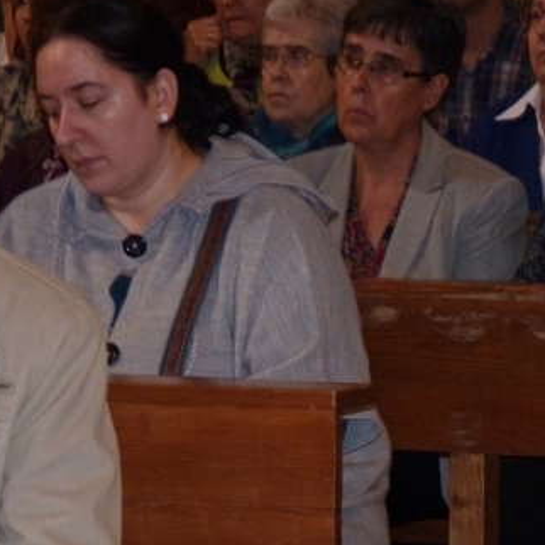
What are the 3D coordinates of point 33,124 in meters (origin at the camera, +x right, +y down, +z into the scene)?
(-0.59, -0.37, 7.97)

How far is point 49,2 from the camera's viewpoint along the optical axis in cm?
577

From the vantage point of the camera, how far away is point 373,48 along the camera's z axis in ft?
22.9

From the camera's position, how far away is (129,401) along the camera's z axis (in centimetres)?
441

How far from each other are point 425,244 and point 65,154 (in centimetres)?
165

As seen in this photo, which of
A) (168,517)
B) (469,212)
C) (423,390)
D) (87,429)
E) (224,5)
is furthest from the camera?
(224,5)

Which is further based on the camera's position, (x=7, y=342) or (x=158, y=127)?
(x=158, y=127)

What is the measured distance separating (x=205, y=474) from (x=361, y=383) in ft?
1.37

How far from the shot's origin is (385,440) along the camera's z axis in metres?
4.88

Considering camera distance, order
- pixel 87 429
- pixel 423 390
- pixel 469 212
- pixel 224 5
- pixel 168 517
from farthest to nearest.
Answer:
1. pixel 224 5
2. pixel 469 212
3. pixel 423 390
4. pixel 168 517
5. pixel 87 429

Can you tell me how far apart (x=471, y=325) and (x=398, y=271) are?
1055mm

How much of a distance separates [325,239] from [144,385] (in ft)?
2.11

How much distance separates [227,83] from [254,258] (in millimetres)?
4299

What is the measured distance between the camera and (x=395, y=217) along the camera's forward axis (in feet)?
22.0

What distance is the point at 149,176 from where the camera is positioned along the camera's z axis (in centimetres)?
507

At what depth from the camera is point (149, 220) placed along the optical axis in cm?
506

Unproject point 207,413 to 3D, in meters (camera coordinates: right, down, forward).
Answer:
(-0.09, 0.19, 4.33)

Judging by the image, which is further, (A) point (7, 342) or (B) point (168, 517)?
(B) point (168, 517)

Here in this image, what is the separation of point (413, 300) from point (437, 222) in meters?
1.03

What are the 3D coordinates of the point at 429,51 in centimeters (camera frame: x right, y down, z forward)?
(34, -48, 700)

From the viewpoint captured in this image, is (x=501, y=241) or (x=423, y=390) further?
(x=501, y=241)

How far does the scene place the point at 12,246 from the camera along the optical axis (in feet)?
17.2

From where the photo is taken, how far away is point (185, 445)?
4.36 m
